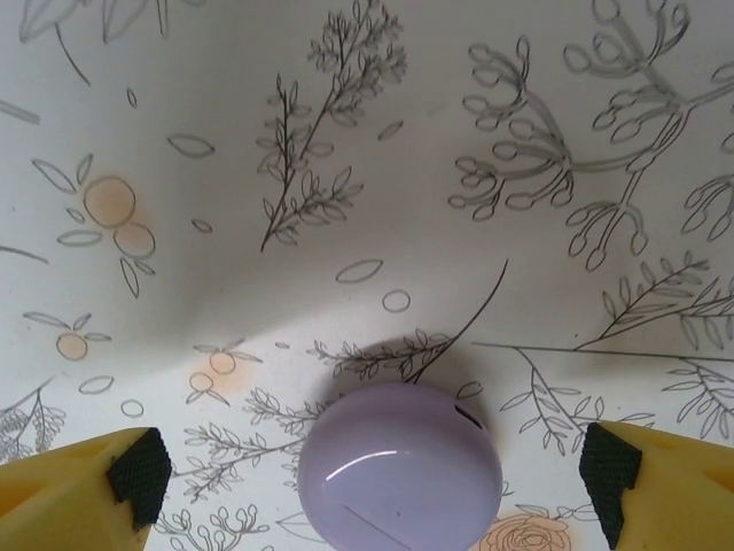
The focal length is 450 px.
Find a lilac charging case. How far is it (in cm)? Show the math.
Location: (401, 471)
Opposite edges: (298, 467), (500, 467)
Apparent span = 500 - 298 = 202 px
Physical span ~ 4.9 cm
Distance from the camera = focal length * physical span / apparent span = 450 * 4.9 / 202 = 10.9 cm
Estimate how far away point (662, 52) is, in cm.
8.3
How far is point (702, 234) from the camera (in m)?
0.094
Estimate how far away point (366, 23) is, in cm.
8.4
